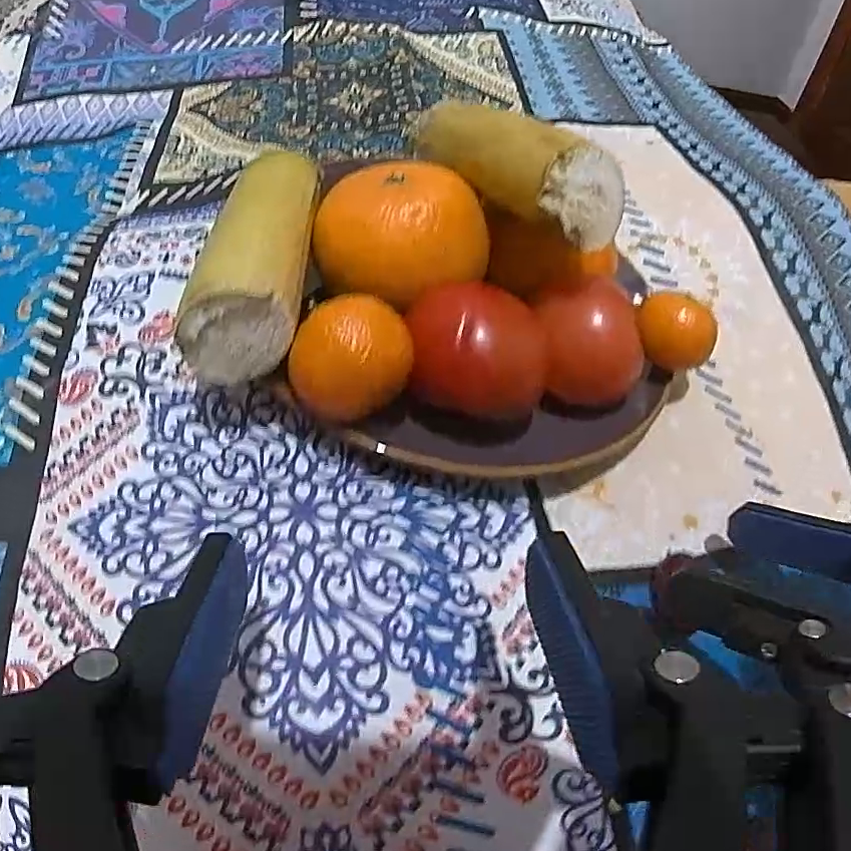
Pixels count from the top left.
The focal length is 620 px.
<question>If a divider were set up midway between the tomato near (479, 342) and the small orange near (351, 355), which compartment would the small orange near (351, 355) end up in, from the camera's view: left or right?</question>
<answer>left</answer>
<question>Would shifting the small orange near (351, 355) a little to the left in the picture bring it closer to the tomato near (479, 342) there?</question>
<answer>no</answer>
